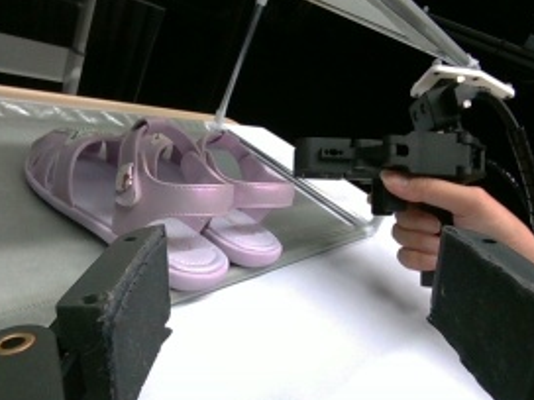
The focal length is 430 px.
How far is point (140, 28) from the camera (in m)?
1.735
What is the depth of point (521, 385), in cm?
7.3
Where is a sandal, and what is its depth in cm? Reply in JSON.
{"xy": [130, 181], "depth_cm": 22.8}
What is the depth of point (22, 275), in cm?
21.4
